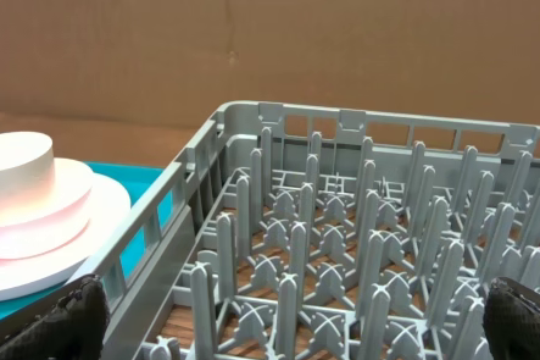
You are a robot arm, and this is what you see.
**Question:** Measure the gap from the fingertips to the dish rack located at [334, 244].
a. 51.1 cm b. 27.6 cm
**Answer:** b

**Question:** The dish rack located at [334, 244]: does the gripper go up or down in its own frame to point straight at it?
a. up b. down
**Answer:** b

